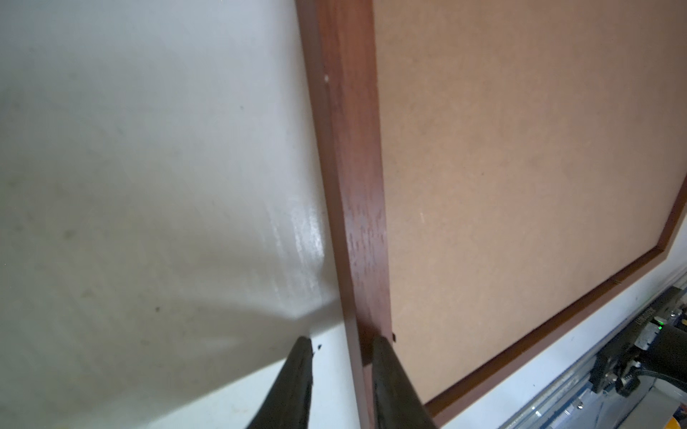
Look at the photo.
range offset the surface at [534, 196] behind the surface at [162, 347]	5 cm.
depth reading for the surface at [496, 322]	14 cm.
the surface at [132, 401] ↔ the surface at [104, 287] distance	4 cm.
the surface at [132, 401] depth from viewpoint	7 cm.
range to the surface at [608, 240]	18 cm.
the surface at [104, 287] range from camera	6 cm.
